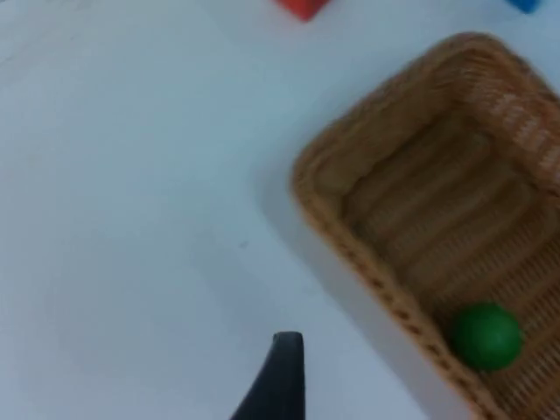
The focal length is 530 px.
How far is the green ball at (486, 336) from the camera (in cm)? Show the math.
True size ~ 4.2 cm
Opposite edges: (486, 303), (486, 370)
Size in the image = 370 - 303 = 67 px
Distance from the camera = focal length * true size / size in the image = 530 * 4.2 / 67 = 33.2 cm
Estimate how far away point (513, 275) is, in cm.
38.3
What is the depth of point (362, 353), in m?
0.387
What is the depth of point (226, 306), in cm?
40.1
